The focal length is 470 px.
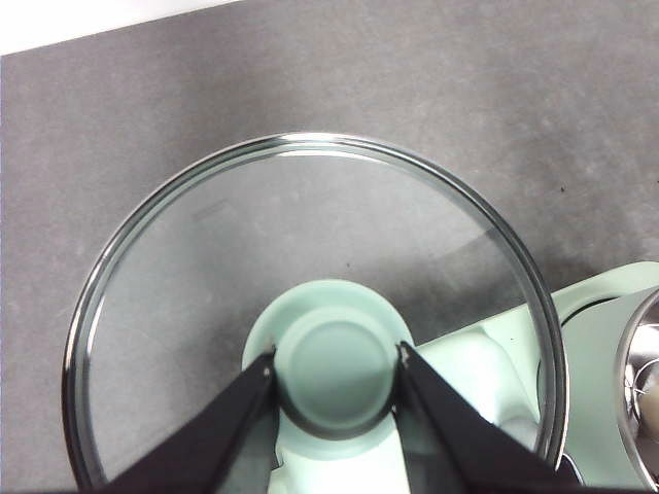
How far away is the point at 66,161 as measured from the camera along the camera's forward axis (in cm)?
40.6

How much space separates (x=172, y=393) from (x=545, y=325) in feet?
0.992

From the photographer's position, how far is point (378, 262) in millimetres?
414

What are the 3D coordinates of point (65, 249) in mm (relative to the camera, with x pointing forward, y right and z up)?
(387, -223, -2)

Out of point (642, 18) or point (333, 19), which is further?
point (642, 18)

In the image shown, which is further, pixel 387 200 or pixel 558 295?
pixel 387 200

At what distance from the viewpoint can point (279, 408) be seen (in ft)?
0.366

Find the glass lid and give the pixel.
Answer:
[308,269]

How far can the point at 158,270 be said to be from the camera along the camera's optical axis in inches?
15.40

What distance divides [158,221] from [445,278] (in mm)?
307

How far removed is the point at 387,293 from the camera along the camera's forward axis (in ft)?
1.336

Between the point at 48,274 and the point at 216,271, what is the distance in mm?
132

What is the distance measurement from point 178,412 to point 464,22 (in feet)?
1.522

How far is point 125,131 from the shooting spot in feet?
1.376

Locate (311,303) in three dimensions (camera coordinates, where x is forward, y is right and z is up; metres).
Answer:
(0.119, -0.007, -0.014)

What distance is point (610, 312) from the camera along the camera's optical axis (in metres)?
0.308

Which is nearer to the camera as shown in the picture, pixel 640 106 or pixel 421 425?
pixel 421 425

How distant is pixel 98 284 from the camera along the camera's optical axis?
145 mm
